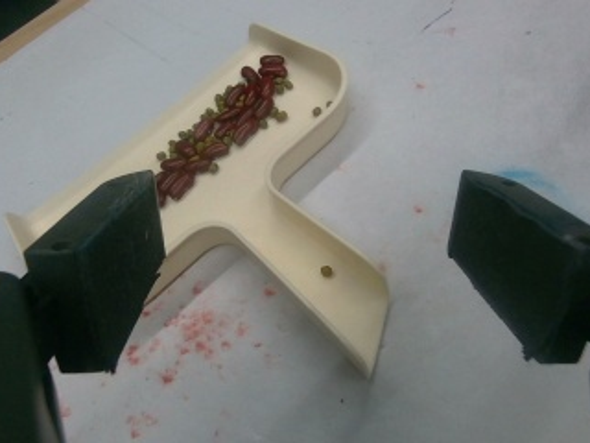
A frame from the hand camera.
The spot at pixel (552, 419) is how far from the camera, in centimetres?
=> The spot at pixel (552, 419) sits about 11.9 cm away.
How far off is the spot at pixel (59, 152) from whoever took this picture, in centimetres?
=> Around 24.8 cm.
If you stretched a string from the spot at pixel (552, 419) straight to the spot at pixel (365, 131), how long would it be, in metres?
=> approx 0.134 m
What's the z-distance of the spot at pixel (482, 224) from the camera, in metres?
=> I'd say 0.093 m.
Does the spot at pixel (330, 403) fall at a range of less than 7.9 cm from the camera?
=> no
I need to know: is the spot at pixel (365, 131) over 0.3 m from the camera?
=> no
